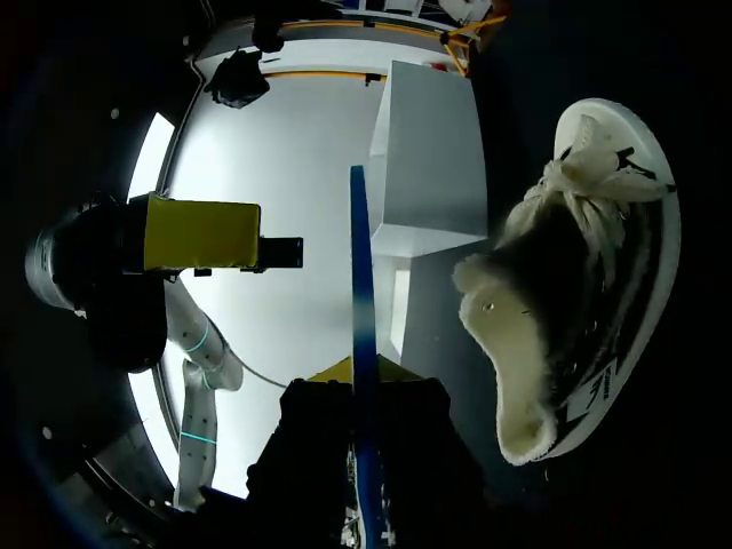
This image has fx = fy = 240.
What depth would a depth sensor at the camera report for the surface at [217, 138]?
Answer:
1.45 m
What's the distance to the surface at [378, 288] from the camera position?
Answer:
1.61 m
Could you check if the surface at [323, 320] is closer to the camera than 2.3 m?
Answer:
Yes
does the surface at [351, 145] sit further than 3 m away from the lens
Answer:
No
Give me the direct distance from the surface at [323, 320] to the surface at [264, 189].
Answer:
0.99 m
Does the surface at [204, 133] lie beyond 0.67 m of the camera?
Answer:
Yes
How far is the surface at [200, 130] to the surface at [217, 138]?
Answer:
0.27 m
